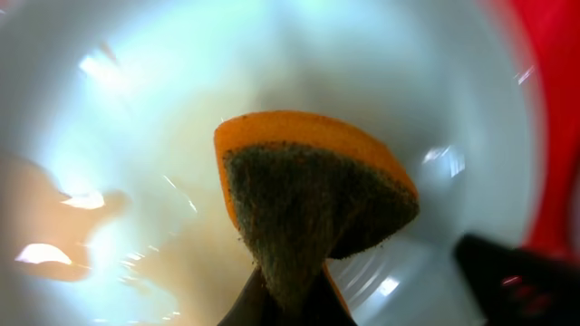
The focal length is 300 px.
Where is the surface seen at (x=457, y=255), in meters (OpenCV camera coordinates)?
(0.070, 0.039, 0.123)

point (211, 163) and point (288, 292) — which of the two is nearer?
point (288, 292)

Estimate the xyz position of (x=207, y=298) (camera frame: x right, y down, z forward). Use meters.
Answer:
(-0.030, 0.048, 0.105)

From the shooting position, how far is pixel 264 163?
0.070 meters

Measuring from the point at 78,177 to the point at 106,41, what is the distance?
4.1cm

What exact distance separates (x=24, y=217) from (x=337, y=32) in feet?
0.364

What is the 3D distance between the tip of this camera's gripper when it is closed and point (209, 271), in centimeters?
2.8

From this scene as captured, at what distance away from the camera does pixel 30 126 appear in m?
0.082

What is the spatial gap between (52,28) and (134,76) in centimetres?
2.3

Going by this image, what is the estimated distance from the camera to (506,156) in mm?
123

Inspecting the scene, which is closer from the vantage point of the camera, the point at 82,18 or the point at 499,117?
the point at 82,18

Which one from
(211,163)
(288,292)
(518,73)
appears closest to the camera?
(288,292)

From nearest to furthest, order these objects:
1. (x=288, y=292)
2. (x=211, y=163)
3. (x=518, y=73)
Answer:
(x=288, y=292) < (x=211, y=163) < (x=518, y=73)

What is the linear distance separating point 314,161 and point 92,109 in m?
0.065

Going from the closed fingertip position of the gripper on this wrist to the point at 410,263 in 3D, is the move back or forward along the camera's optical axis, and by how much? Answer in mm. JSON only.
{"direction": "forward", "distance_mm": 25}

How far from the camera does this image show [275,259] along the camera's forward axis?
0.068 metres

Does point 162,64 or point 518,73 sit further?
point 518,73

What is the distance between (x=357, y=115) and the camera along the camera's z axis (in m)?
0.099

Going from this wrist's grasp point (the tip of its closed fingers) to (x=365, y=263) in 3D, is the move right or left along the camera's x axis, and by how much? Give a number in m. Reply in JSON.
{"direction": "right", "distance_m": 0.031}

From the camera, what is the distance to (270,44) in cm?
8.7

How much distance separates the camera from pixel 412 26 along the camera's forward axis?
9.6 cm

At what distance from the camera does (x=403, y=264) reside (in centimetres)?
12.0

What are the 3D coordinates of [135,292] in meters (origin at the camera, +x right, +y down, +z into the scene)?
(-0.054, 0.045, 0.102)

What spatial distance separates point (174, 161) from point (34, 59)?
0.146ft

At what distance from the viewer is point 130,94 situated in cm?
8.3

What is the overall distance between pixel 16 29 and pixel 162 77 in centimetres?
3.6

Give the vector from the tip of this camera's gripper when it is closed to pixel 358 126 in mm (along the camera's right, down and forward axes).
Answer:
(24, -47, 5)
